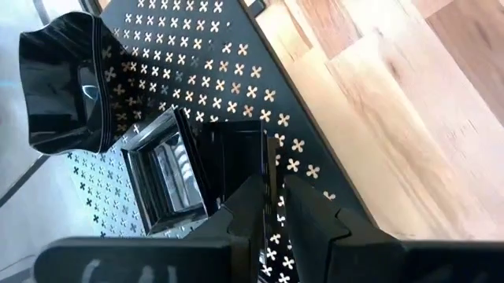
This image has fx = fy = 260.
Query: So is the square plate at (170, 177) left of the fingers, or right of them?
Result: The answer is left.
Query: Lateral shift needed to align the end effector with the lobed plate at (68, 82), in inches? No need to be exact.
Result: Looks like 6 in left.
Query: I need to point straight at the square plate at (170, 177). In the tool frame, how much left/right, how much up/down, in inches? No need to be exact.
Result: Move the gripper 3 in left and 1 in down.
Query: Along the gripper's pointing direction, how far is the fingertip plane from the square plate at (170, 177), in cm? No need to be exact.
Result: Roughly 6 cm ahead of the tips.
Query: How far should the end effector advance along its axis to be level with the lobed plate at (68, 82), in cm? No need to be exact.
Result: That'd be 11 cm.
